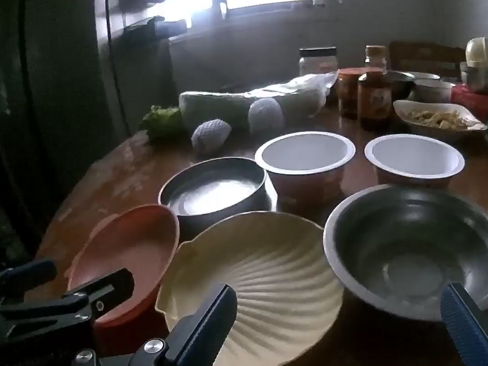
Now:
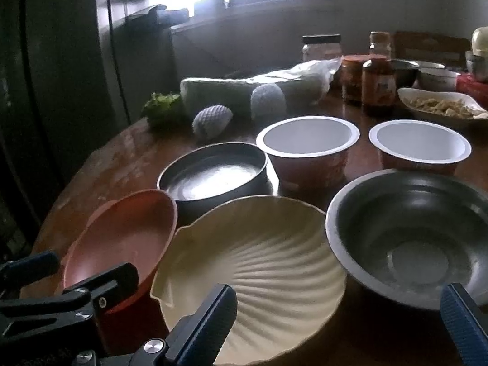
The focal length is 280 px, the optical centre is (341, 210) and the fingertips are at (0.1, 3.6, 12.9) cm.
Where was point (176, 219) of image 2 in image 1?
[178, 234]
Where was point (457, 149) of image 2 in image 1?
[451, 163]
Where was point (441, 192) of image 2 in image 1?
[434, 206]
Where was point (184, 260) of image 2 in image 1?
[186, 274]
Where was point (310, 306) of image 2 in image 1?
[309, 318]
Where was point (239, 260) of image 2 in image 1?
[239, 275]
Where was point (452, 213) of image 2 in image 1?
[445, 226]
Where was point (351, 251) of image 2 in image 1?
[347, 265]
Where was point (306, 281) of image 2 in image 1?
[304, 294]
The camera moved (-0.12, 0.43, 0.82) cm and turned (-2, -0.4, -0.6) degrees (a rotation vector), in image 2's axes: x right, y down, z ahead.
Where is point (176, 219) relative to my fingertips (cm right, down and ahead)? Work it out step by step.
In image 1: (178, 234)
Lens distortion: too large to triangulate
Depth by eye: about 21.1 cm
Right of the camera: about -14.2 cm
Down from the camera: about 0.8 cm
Offset = (right, down, depth) - fingertips = (-14.2, 0.8, 21.1) - (0.1, 3.6, 12.9) = (-14.3, -2.8, 8.2) cm
Between the fingers? no
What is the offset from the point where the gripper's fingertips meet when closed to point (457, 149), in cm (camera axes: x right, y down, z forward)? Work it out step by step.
In image 1: (451, 163)
Lens distortion: too large to triangulate
Depth by eye: about 28.6 cm
Right of the camera: about 12.9 cm
Down from the camera: about -6.7 cm
Offset = (right, down, depth) - fingertips = (12.9, -6.7, 28.6) - (0.1, 3.6, 12.9) = (12.8, -10.3, 15.7) cm
Between the fingers? no
